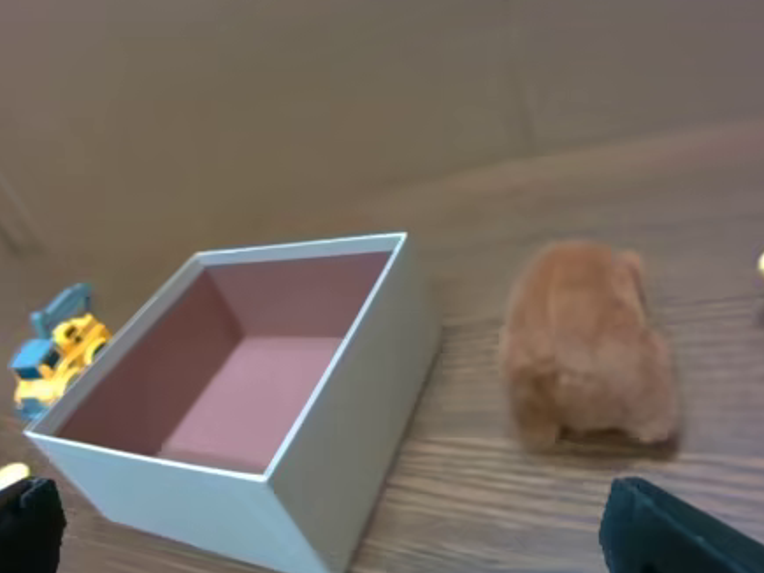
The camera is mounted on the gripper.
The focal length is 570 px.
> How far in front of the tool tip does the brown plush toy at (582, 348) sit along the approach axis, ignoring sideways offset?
165mm along the approach axis.
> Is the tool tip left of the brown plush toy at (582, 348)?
Yes
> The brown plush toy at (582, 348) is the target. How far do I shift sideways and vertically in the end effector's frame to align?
Shift 121mm to the right and 61mm down.
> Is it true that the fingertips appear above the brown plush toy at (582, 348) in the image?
No.
